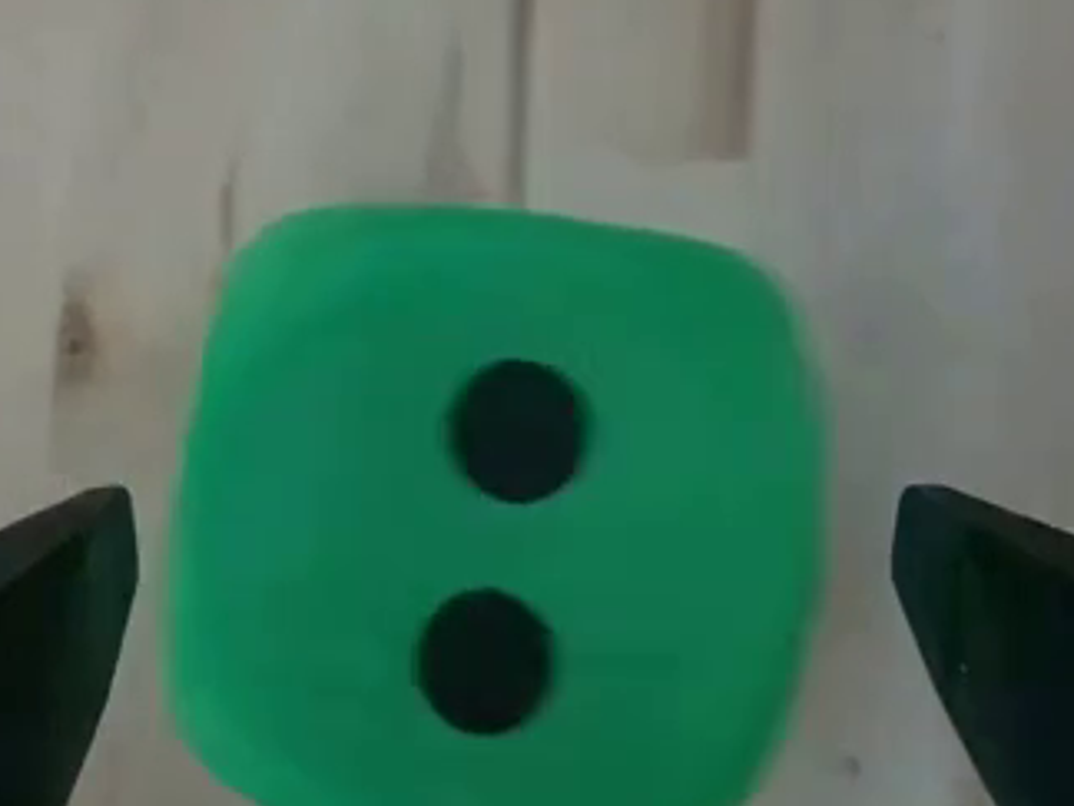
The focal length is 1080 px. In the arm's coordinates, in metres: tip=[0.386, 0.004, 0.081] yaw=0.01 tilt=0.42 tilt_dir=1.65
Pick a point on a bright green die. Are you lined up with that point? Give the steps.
Bright green die: at (498, 529)
Where the gripper would land: (516, 510)
Error right in the image ~ -0.002 m
Error up in the image ~ -0.002 m
Image right, in the arm's axes = (cos(yaw), sin(yaw)) = (cos(0.01), sin(0.01)) = (1.000, 0.010)
Image up, in the arm's axes = (-sin(yaw), cos(yaw)) = (-0.010, 1.000)
Move = error right * image right + error up * image up = -0.002 * (1.000, 0.010) + (-0.002) * (-0.010, 1.000) = (-0.002, -0.002) m
Goal = tip + move = (0.386, 0.004) + (-0.002, -0.002) = (0.384, 0.002) m
Length of the move = sqrt((-0.002)**2 + (-0.002)**2) = 0.003 m
Lined up (within 0.02 m)? 0.003 < 0.02, so yes
